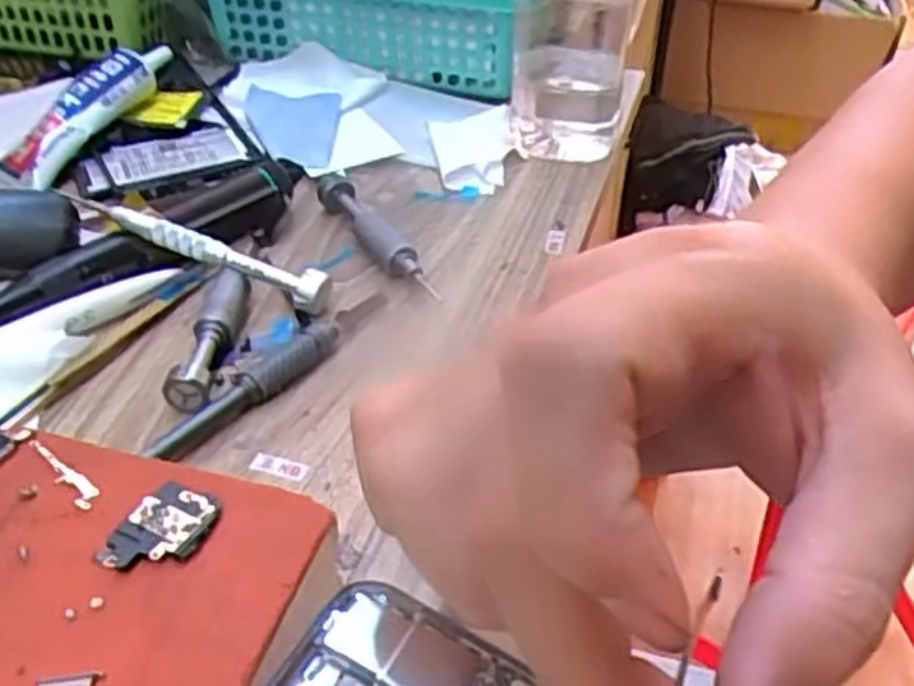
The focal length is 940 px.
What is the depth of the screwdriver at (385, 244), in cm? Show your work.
Opposite edges: (319, 177), (438, 300)
True span across the view: about 8.0 cm
Apparent span = sqrt((438 - 319)^2 + (300 - 177)^2) = 171 px
Distance from the camera = focal length * true span / apparent span = 940 * 8.0 / 171 = 44.0 cm
